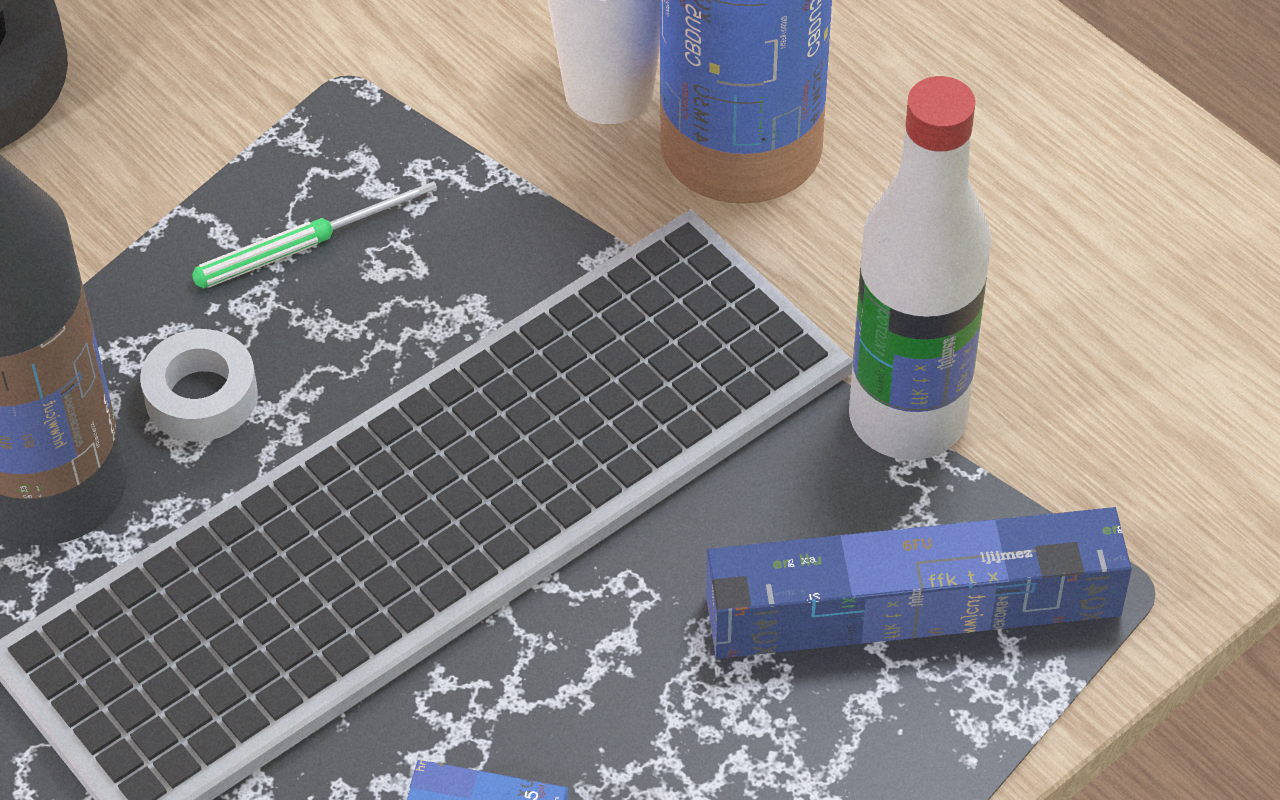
[request] How long is the box @ (916, 582) in reality? (Unit: m) No need to be exact.
[reply] ~0.2 meters
[request] What depth does the camera see the roll of tape at? (Unit: m) No need to be exact.
[reply] ~1.6 meters
[request] Please tell me the depth of the box @ (916, 582) as seen from the camera. (Unit: m) No need to be exact.
[reply] ~1.4 meters
